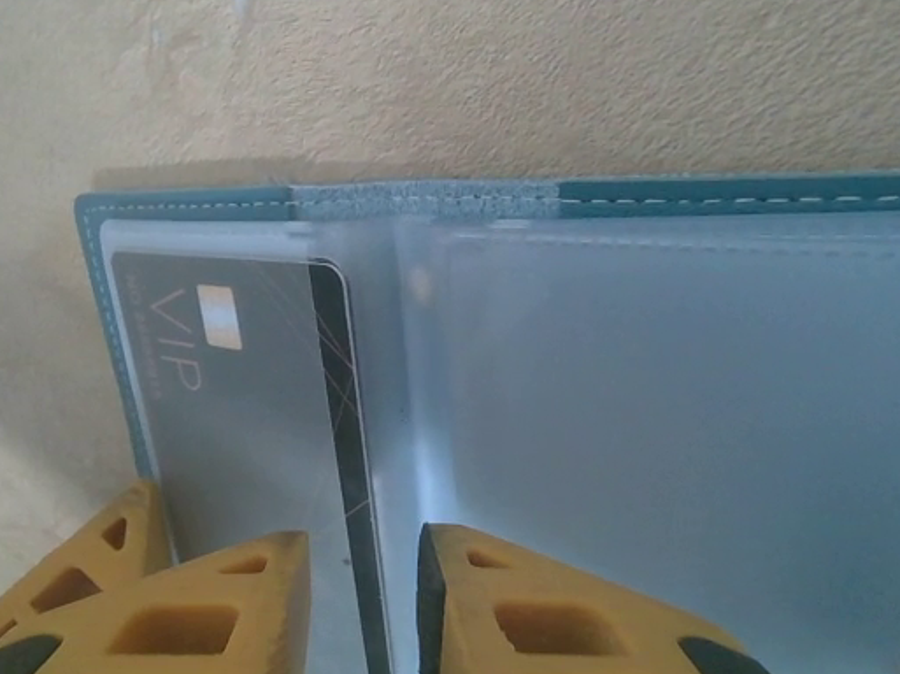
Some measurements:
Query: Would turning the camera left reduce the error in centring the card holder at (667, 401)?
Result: No.
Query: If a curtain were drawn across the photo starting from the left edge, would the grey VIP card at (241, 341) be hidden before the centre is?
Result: Yes.
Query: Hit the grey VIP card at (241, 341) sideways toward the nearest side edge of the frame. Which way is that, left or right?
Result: Left.
